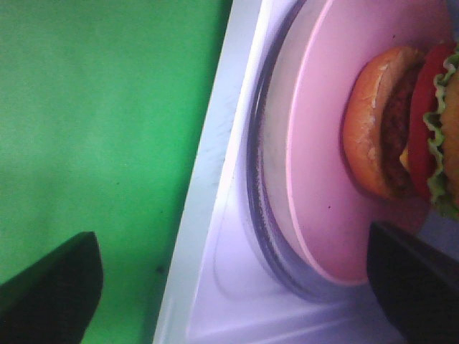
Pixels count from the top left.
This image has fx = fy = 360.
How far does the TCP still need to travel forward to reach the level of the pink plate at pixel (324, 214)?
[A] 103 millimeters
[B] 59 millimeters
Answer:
A
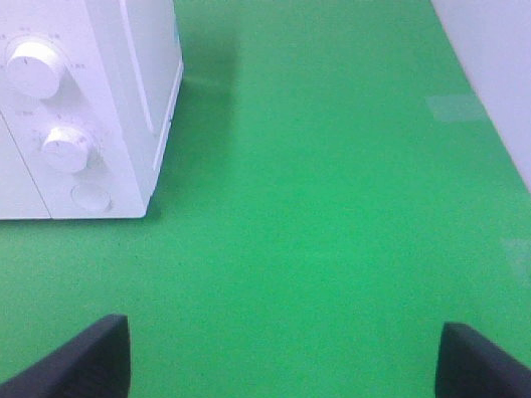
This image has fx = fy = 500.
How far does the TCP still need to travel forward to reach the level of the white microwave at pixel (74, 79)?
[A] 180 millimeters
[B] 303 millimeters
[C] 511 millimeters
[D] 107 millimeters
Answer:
B
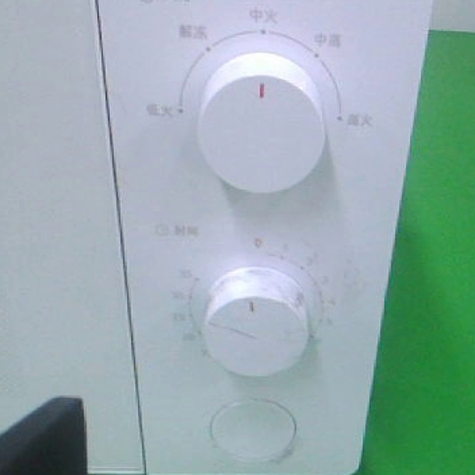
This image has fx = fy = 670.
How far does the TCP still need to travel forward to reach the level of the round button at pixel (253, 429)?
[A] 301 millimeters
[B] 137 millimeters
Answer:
B
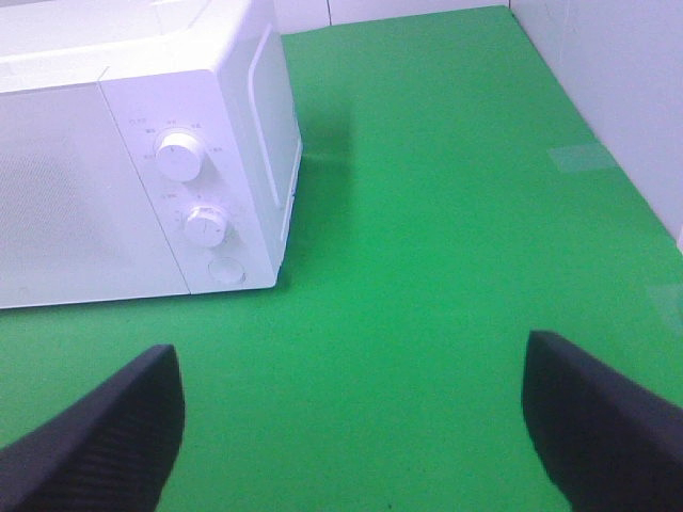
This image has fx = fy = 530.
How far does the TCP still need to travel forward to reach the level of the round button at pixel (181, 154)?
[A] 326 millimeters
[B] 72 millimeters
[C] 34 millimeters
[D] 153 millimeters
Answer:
A
